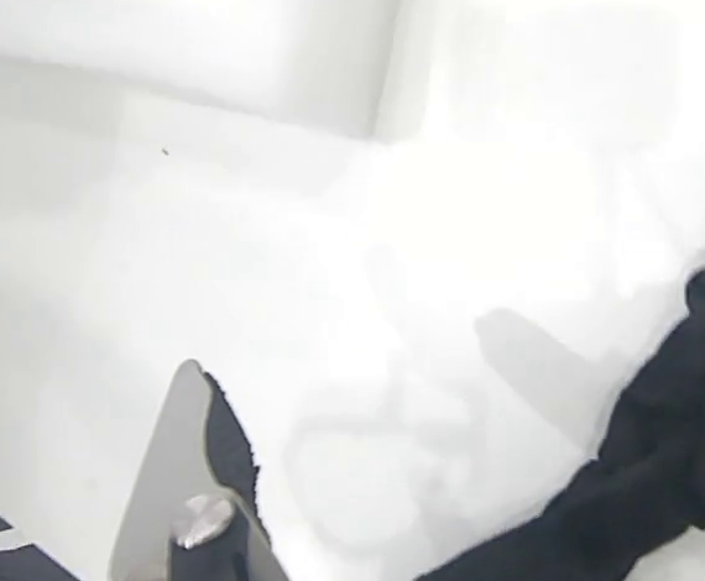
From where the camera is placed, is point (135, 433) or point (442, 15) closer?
point (442, 15)

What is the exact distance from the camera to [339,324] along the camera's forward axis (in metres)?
0.223

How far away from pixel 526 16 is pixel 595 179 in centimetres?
5.4

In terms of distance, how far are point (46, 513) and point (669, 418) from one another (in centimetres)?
29.5

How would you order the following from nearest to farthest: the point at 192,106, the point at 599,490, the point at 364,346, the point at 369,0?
the point at 599,490, the point at 369,0, the point at 364,346, the point at 192,106

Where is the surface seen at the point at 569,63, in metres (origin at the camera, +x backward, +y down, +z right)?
(-0.173, -0.069, 0.064)

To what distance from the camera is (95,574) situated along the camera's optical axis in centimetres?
30.8

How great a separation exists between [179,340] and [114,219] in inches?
2.19

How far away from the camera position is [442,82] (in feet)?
0.640

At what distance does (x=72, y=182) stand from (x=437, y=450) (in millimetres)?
187

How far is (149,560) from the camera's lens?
89mm

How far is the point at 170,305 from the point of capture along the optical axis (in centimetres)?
26.2

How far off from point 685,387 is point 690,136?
0.241 ft

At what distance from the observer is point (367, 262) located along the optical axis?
0.705 ft

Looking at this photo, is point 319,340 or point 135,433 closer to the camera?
point 319,340

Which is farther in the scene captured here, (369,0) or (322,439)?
(322,439)

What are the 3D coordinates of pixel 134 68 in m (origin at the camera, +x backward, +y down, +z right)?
(-0.196, -0.064, -0.061)

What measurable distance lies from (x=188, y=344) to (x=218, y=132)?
0.083 meters

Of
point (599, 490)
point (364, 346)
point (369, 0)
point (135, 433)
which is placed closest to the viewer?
point (599, 490)

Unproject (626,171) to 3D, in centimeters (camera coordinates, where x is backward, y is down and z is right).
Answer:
(-16.7, -3.7, 8.1)

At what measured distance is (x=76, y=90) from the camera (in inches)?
10.80

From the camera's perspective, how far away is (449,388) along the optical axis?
0.203 metres

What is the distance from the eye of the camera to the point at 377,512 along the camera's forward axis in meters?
0.222
